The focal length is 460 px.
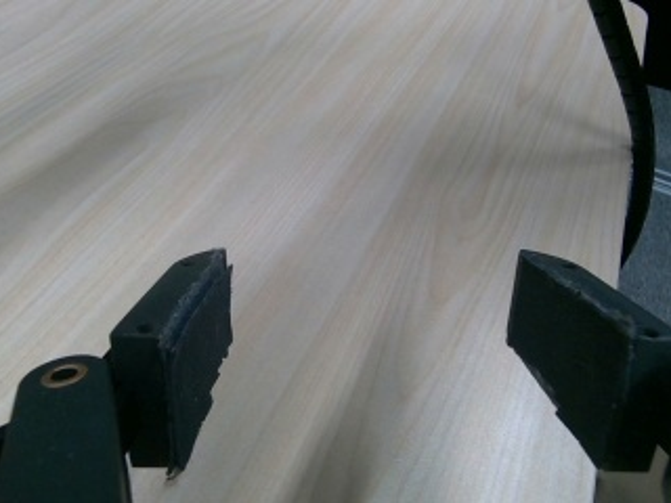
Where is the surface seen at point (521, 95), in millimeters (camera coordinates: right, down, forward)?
(114, -96, 280)

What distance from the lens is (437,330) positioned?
0.181m

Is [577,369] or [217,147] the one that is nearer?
[577,369]

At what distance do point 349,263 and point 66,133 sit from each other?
0.532 ft

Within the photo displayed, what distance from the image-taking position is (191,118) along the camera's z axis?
244 mm

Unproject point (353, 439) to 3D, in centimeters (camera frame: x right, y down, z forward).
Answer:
(0.6, 6.4, 15.4)

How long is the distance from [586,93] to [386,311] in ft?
0.696

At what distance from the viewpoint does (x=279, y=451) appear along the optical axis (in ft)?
0.493

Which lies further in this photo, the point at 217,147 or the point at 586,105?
the point at 586,105

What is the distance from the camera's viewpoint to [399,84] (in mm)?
276

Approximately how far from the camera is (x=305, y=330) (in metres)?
0.177

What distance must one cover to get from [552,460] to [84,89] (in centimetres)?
28.6

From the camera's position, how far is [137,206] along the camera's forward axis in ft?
0.676

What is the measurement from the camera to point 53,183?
0.691 ft

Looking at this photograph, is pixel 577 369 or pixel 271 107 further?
pixel 271 107

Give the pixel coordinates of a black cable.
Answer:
[634, 126]

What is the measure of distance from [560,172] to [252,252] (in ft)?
0.545

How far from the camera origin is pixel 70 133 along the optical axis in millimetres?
231
